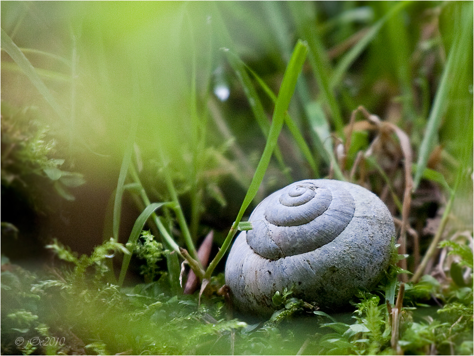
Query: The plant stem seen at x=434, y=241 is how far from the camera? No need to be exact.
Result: Close to 80 millimetres.
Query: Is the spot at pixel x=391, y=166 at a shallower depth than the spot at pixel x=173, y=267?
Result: no
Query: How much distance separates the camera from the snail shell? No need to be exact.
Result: Depth: 64 millimetres.
